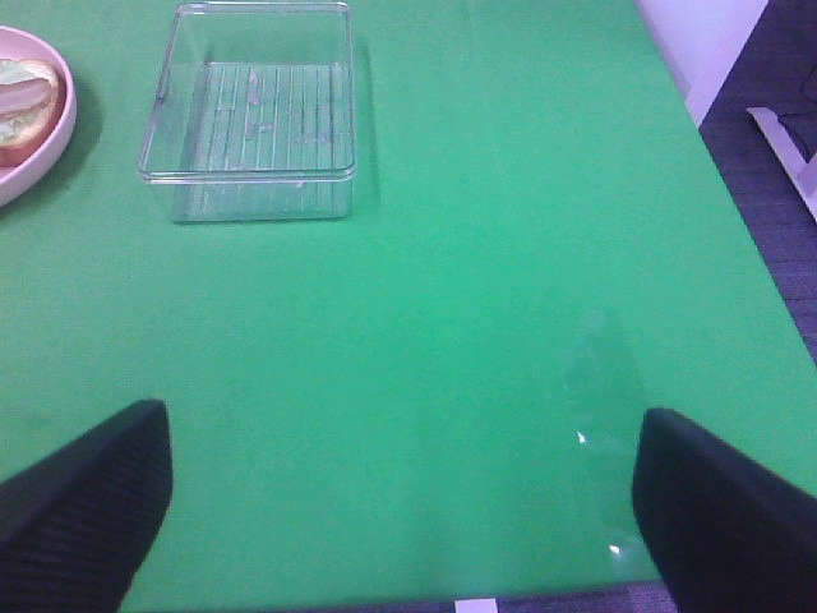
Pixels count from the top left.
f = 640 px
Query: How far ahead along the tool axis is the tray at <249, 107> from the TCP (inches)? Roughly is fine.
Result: 16 in
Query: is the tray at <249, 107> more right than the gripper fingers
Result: no
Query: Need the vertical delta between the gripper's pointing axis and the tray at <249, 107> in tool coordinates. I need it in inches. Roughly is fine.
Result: 1 in up
